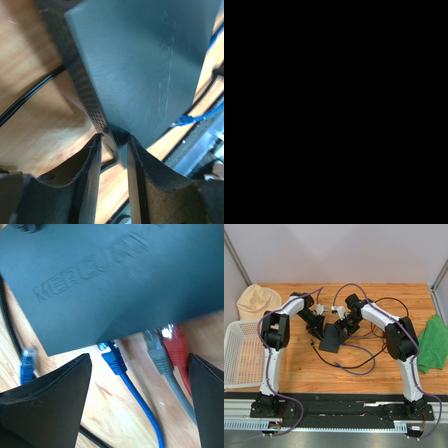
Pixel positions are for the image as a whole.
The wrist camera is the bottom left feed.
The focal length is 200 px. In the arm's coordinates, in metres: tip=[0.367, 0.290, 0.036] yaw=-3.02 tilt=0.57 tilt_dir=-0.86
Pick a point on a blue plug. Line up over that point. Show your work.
Blue plug: pixel (114, 359)
Going straight down, the gripper lands at: (145, 347)
Offset right in the image ≈ -0.021 m
Offset up in the image ≈ -0.007 m
Image right, in the arm's axes = (cos(yaw), sin(yaw)) = (cos(-3.02), sin(-3.02)) = (-0.993, -0.121)
Image up, in the arm's axes = (-sin(yaw), cos(yaw)) = (0.121, -0.993)
Move = offset right × image right + offset up × image up = -0.021 × (-0.993, -0.121) + (-0.007) × (0.121, -0.993) = (0.020, 0.009) m
Goal = tip + move = (0.367, 0.290) + (0.020, 0.009) = (0.387, 0.299) m
Length of the move = √(0.020² + 0.009²) = 0.022 m
Lined up already (within 0.02 m)? 0.022 ≥ 0.02, so no
